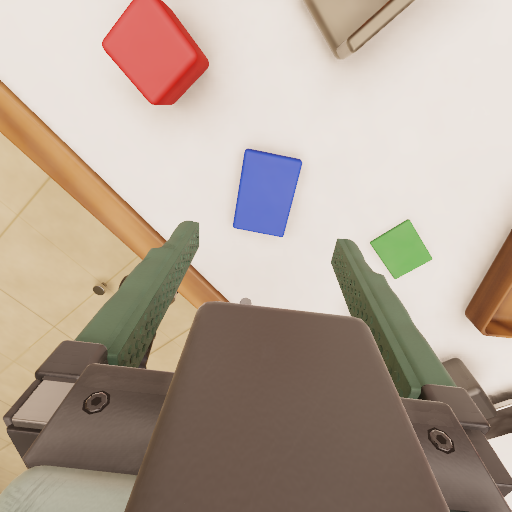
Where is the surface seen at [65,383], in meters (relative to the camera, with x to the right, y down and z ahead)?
(-0.045, 0.030, 0.066)

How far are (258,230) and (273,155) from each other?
0.248 ft

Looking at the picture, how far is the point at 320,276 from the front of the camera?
1.079 ft

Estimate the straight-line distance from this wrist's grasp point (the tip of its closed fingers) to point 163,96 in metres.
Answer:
0.14

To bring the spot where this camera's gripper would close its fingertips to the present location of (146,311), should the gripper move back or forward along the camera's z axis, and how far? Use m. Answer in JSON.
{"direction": "back", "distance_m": 0.074}

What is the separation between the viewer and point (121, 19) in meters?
0.18

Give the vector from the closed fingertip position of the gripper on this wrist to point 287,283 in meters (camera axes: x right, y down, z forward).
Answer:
(0.031, 0.041, 0.168)

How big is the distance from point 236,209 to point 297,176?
0.07 meters

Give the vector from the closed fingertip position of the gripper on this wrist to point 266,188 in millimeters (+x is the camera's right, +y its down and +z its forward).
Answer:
(4, -57, 102)

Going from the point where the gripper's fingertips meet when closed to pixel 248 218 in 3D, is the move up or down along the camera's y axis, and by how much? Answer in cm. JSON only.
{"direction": "up", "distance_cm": 3.0}

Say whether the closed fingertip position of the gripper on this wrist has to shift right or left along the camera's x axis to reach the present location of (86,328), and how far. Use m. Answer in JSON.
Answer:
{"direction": "left", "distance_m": 0.057}

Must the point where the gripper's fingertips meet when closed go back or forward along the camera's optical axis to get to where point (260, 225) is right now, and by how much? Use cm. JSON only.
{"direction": "forward", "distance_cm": 12.0}

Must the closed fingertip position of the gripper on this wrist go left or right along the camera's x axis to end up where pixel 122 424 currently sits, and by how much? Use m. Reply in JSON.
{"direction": "left", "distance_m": 0.031}

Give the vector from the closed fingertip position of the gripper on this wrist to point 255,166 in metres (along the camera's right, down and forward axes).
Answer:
(-0.007, -0.075, 0.092)

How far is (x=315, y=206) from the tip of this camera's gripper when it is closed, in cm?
13.9

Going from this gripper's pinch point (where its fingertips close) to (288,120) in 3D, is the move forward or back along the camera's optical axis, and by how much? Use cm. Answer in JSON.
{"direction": "forward", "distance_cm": 8.3}

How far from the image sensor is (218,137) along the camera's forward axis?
0.26 m

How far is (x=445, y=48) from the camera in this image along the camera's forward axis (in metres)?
0.22

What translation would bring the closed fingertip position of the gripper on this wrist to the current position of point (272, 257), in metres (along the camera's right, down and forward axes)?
(0.012, 0.010, 0.152)

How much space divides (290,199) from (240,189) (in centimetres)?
5.0
